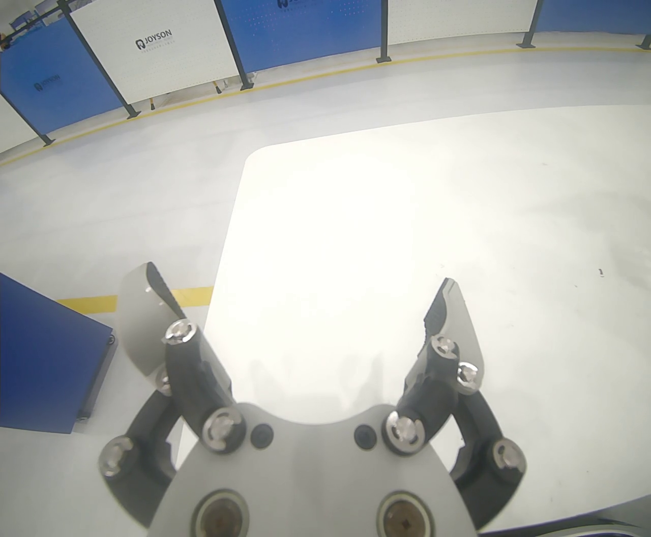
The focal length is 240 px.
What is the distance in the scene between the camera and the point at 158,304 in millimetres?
85

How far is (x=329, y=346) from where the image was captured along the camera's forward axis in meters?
0.266

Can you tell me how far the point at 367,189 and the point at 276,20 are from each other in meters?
3.031

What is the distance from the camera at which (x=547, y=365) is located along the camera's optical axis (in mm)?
220

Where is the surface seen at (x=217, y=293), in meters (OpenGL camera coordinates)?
(-0.134, -0.034, -0.331)

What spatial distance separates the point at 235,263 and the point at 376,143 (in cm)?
35.4

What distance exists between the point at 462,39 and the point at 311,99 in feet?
5.663

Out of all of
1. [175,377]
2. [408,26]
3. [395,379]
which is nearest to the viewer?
[175,377]

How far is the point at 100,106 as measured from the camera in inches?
117.30

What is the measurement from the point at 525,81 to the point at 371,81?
132.3 cm

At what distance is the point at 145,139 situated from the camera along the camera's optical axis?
2.504 metres

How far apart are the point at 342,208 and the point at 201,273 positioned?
1.147m

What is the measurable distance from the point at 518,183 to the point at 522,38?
3419 mm

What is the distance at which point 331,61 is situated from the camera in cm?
269.3

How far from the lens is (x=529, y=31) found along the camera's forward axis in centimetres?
211.7

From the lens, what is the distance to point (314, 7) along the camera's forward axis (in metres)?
2.162

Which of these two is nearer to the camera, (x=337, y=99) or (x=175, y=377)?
(x=175, y=377)

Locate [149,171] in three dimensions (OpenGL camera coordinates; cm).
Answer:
(-145.9, 84.6, -206.8)

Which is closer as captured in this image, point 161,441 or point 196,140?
point 161,441

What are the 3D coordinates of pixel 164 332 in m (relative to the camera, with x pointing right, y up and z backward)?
(-0.052, -0.022, -0.081)

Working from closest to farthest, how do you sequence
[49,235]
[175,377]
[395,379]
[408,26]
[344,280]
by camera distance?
[175,377] → [395,379] → [344,280] → [49,235] → [408,26]

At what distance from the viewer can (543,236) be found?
0.982ft

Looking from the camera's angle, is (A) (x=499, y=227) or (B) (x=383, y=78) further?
(B) (x=383, y=78)
